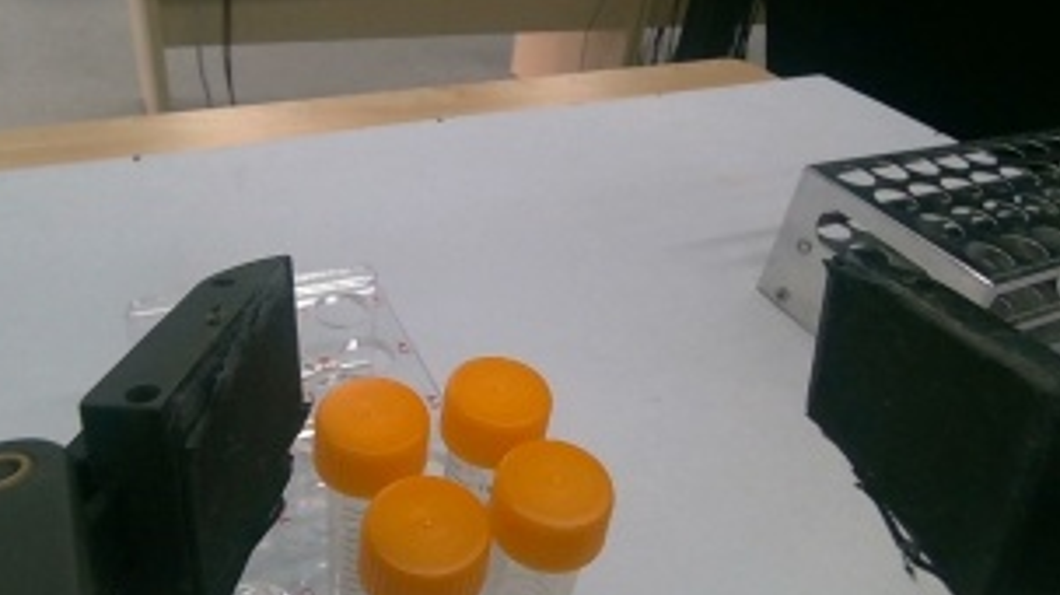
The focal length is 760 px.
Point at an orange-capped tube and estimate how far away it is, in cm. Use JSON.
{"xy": [498, 390], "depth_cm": 14.5}
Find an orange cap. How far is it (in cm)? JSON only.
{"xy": [425, 530], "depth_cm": 11.8}
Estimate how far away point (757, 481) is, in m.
0.297
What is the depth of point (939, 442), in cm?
7.9
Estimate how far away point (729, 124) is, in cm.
58.6
